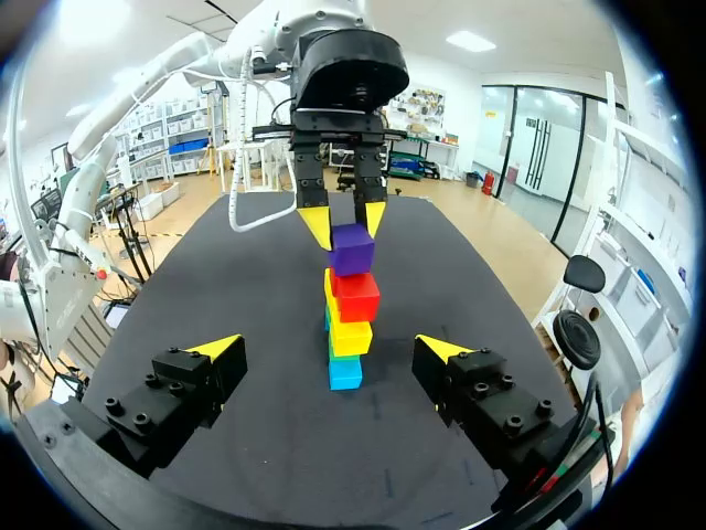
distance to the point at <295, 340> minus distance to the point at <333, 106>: 11.6 cm
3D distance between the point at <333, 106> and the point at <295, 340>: 25.5 cm
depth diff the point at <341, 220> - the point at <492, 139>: -282.8 cm
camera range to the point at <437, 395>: 7.3 cm
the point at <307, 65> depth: 11.1 cm
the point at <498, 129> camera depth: 314.9 cm
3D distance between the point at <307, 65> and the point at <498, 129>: 486.5 cm
